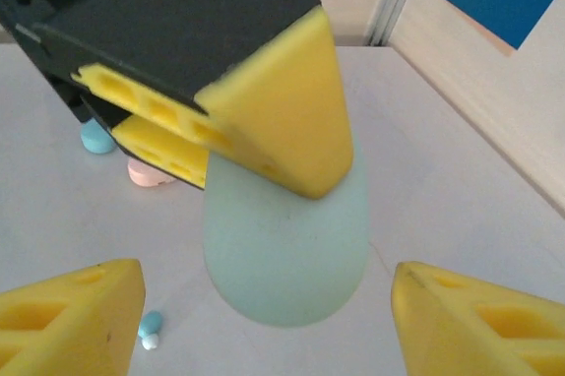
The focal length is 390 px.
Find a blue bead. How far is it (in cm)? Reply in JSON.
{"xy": [97, 140], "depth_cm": 41.5}
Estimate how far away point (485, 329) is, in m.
0.061
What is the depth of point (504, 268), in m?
0.419
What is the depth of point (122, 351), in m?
0.082
